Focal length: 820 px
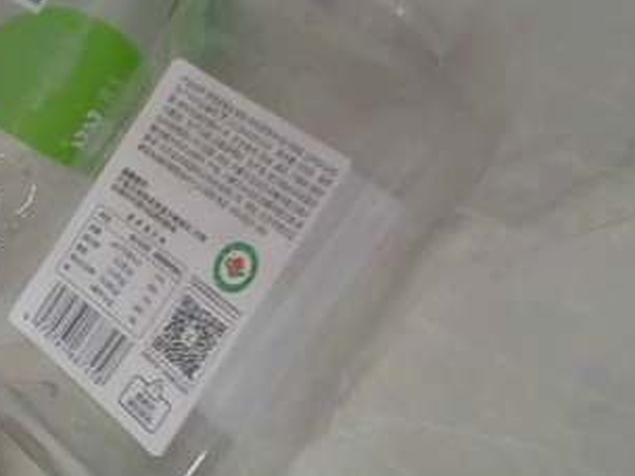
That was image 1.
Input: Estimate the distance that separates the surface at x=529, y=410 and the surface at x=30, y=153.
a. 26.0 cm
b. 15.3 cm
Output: b.
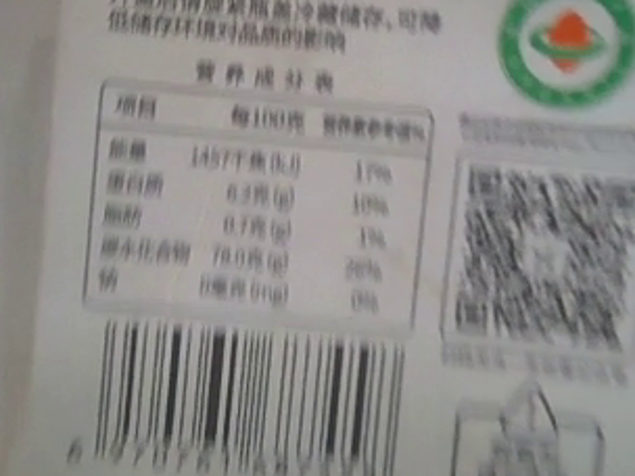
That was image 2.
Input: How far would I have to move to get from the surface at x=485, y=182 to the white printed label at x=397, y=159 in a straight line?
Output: 0.8 cm.
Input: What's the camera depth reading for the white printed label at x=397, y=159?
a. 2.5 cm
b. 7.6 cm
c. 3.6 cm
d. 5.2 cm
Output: b.
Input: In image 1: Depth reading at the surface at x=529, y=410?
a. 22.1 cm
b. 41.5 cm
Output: a.
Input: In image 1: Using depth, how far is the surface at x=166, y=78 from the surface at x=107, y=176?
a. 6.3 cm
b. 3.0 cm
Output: b.
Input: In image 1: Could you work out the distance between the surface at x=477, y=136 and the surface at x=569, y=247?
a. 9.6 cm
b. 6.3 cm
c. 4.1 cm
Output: c.
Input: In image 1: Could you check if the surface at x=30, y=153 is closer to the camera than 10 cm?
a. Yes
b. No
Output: b.
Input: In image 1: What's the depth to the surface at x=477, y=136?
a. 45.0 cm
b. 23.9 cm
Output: b.
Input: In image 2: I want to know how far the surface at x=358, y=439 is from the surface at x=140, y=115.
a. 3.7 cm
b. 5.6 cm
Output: a.
